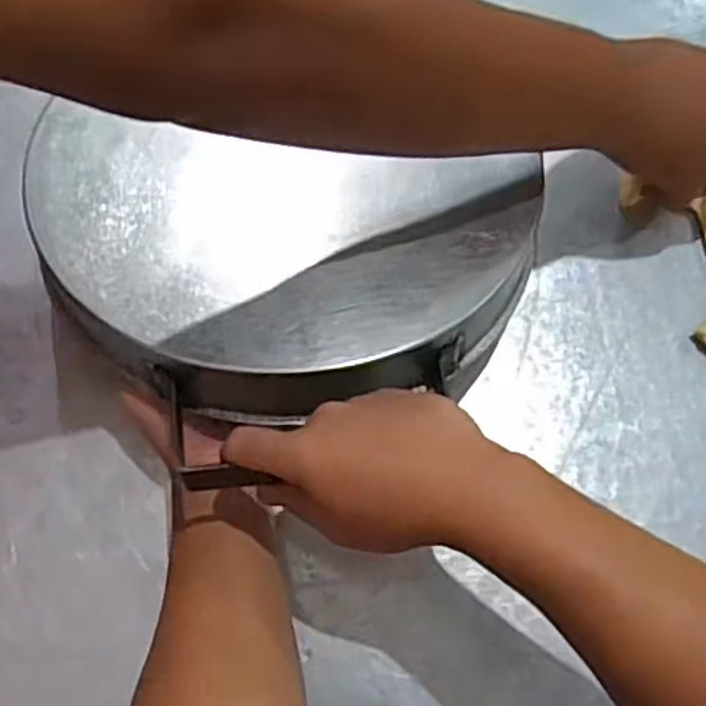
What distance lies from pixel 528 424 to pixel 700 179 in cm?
18.7

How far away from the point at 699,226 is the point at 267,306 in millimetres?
318

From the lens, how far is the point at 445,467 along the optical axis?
364mm

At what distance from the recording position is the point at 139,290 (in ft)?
1.442

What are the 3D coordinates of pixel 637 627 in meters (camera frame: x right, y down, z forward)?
(0.113, 0.109, 0.321)

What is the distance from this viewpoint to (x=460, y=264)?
1.493 feet

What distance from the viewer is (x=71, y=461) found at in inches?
19.83

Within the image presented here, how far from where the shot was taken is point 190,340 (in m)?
0.427

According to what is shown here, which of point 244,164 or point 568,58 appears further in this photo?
point 244,164

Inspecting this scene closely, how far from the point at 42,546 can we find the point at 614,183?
0.443 metres

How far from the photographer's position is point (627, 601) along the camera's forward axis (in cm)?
32.7

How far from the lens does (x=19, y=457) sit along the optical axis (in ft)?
1.664

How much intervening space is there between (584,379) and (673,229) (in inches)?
5.07

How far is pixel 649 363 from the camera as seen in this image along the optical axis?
0.538 metres

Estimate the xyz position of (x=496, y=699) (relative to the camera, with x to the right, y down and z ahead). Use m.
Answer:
(0.083, 0.201, 0.467)

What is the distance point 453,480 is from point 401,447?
0.096 ft

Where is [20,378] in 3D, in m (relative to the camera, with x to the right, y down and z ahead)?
(-0.215, 0.016, 0.522)

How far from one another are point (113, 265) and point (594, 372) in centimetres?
31.2

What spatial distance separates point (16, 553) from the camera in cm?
48.5
